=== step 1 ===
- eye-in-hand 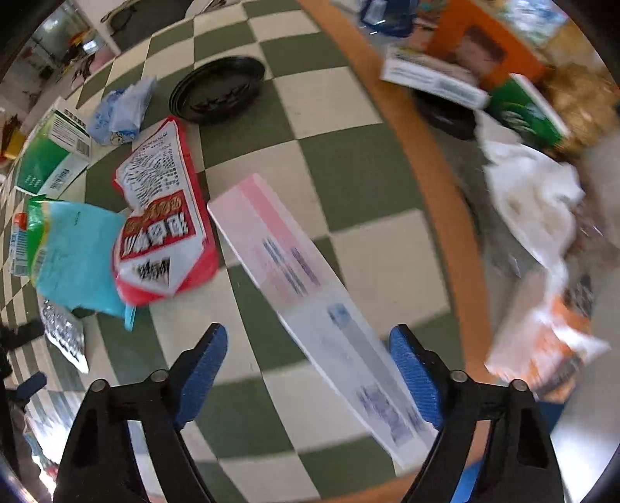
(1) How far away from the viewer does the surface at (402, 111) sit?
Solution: 0.165 m
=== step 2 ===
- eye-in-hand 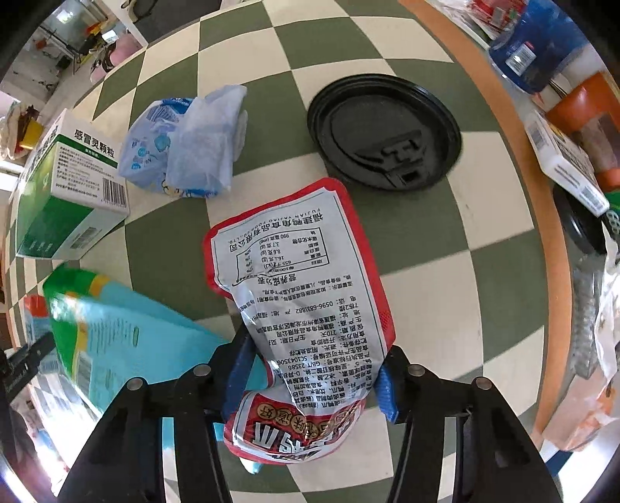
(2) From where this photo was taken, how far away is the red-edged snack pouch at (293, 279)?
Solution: 0.106 m
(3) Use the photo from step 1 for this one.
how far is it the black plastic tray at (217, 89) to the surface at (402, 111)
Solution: 0.164 m
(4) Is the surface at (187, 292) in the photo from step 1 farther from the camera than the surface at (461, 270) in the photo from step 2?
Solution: yes
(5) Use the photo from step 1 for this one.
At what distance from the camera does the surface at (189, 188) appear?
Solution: 0.140 m
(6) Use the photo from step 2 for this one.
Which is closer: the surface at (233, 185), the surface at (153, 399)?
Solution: the surface at (153, 399)
